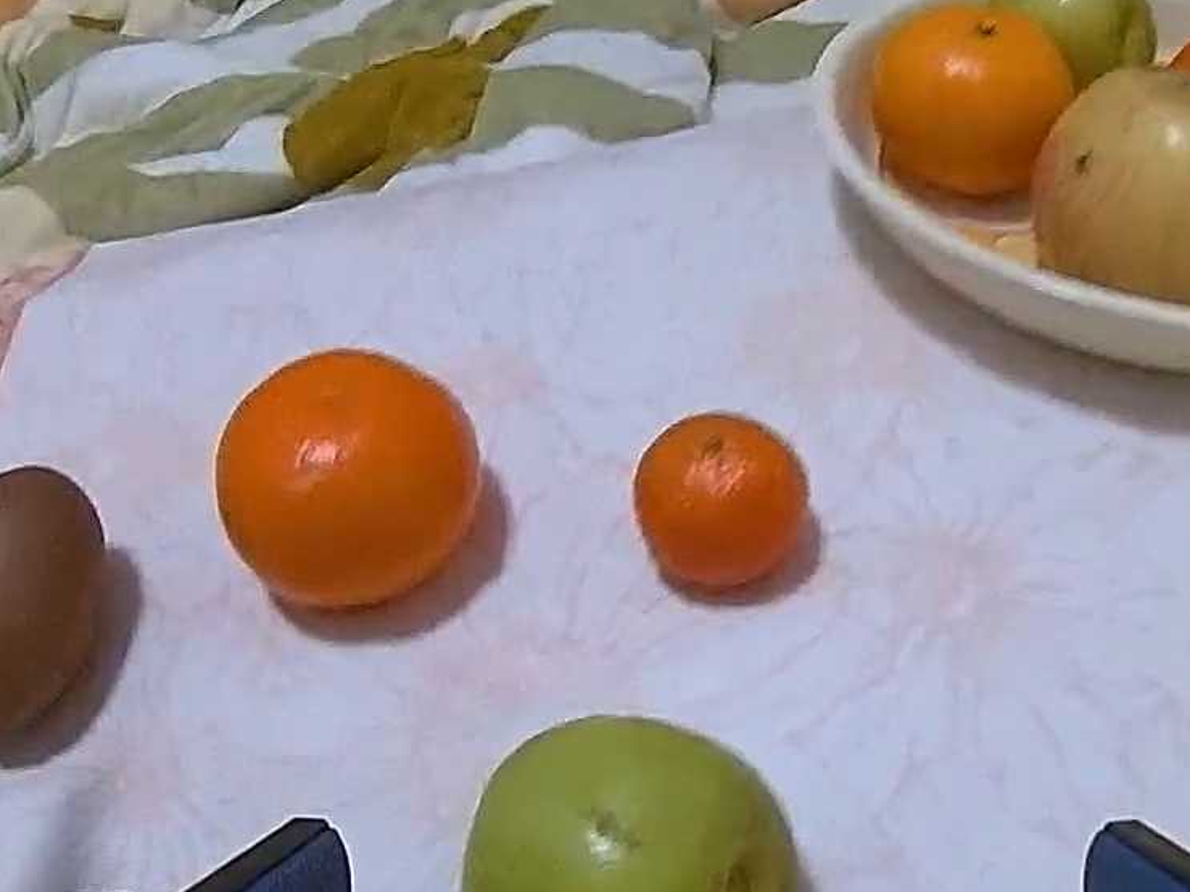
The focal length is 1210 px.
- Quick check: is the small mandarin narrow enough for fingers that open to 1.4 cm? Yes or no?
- No
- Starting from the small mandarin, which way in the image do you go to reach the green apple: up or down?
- Down
